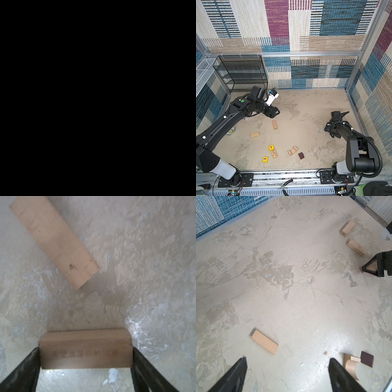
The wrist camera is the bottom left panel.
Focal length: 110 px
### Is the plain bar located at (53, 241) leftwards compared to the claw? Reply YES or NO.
YES

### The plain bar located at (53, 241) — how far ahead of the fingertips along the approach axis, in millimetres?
The plain bar located at (53, 241) is 25 mm ahead.

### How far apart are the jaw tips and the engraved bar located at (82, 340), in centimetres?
approx 1.8 cm

